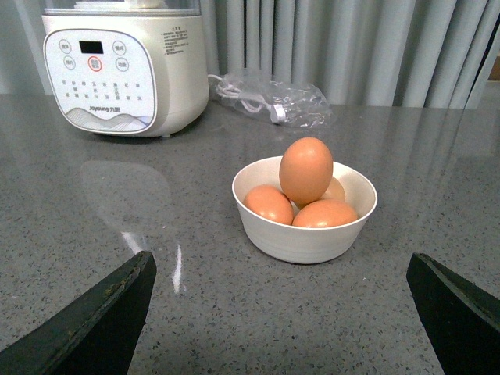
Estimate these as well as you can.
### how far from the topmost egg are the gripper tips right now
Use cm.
about 14.5cm

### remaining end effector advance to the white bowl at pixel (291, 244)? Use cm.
about 10.3cm

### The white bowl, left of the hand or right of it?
right

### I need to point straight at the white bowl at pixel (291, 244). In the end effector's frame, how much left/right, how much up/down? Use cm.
right 2.1cm / down 7.8cm

